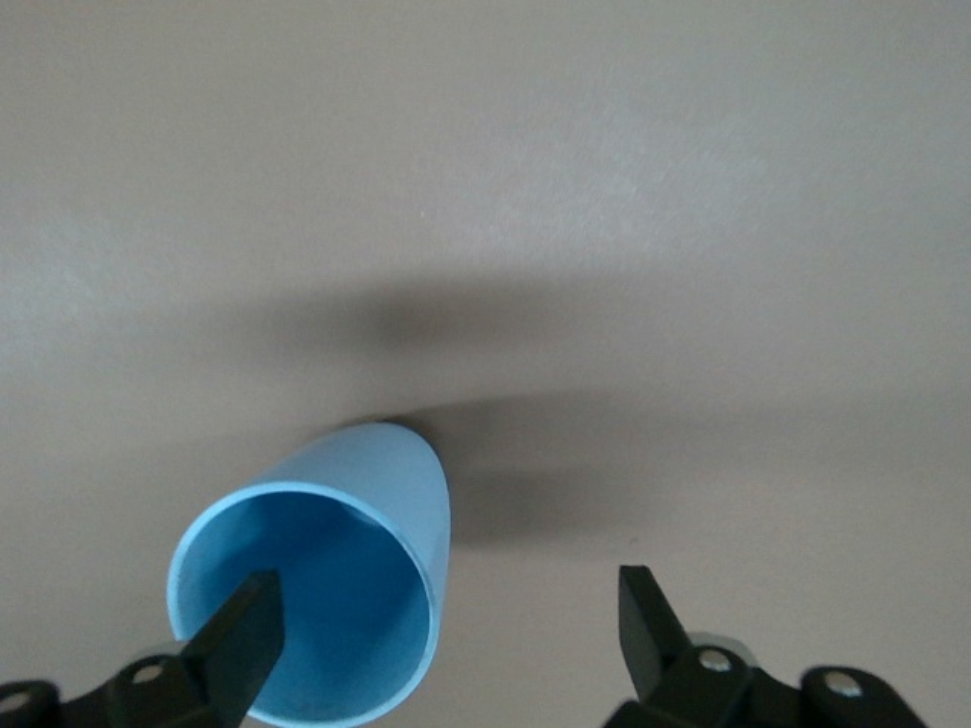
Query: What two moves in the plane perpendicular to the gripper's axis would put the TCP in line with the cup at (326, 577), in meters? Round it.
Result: 0.06 meters to the left, 0.04 meters down
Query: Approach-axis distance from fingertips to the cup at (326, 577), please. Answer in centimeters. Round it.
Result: Around 7 centimeters
